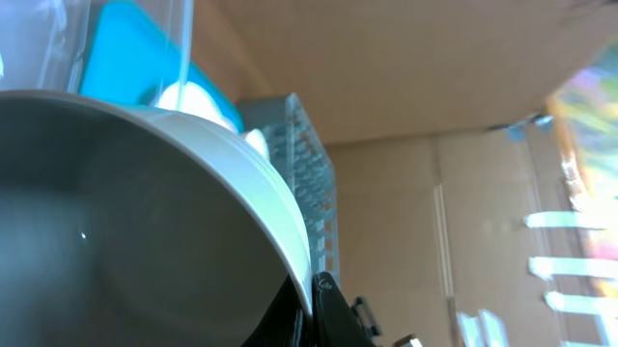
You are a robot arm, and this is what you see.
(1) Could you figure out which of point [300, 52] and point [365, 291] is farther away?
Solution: point [365, 291]
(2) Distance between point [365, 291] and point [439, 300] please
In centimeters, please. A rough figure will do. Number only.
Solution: 25
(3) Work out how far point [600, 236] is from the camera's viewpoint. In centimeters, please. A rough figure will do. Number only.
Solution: 98
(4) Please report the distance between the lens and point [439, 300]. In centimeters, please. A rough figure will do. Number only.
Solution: 104
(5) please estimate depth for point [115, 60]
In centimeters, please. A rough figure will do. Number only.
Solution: 30
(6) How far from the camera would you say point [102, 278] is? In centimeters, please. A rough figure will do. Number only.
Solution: 13
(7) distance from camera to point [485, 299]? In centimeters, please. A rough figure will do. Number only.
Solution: 102
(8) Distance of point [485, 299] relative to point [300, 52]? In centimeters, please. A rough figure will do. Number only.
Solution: 96
